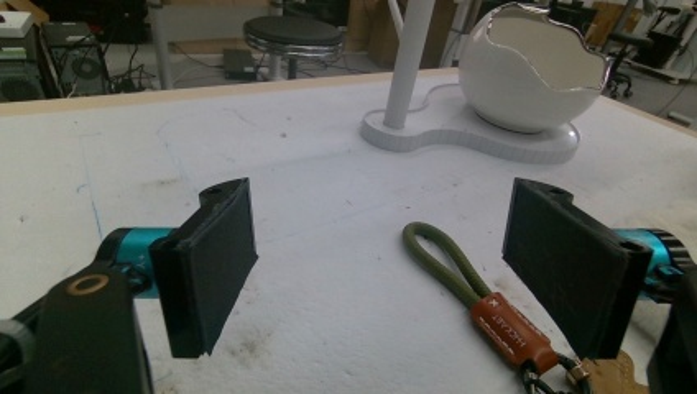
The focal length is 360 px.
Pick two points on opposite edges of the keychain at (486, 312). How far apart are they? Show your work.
Physical size ≈ 10.0 cm
Endpoints: (403, 231), (545, 370)
Size in pixels = sqrt((545 - 403)^2 + (370 - 231)^2) = 199 px
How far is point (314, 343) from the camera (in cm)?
16.1
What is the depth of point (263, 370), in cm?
14.8
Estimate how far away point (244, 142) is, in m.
0.292
